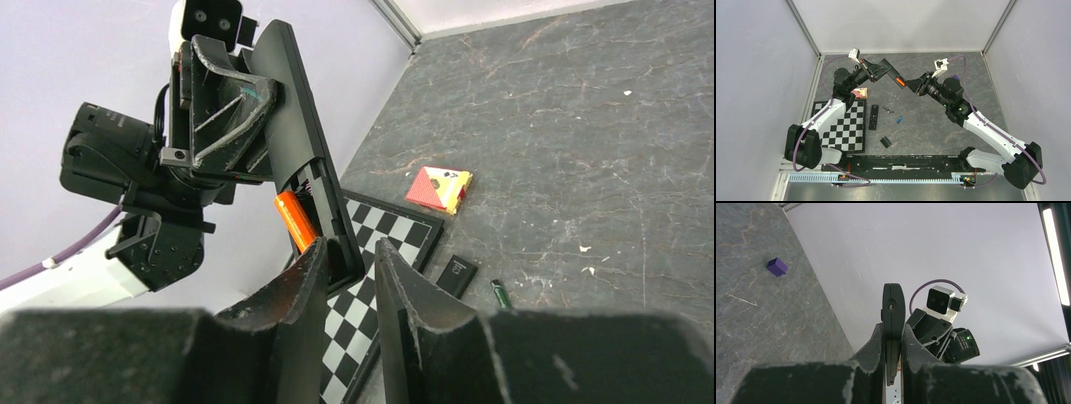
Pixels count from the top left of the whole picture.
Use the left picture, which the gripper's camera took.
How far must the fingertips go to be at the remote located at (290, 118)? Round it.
~7 centimetres
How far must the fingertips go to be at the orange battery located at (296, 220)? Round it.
~3 centimetres
